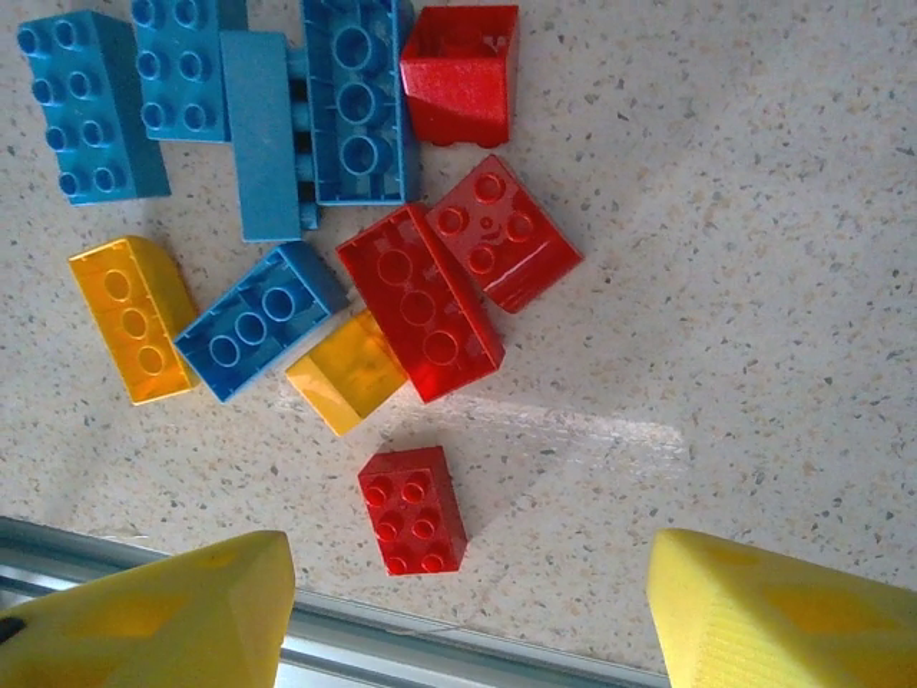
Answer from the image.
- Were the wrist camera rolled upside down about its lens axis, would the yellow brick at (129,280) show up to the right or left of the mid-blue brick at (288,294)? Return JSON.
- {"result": "right"}
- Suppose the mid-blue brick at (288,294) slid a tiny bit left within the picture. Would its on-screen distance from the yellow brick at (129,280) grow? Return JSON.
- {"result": "no"}
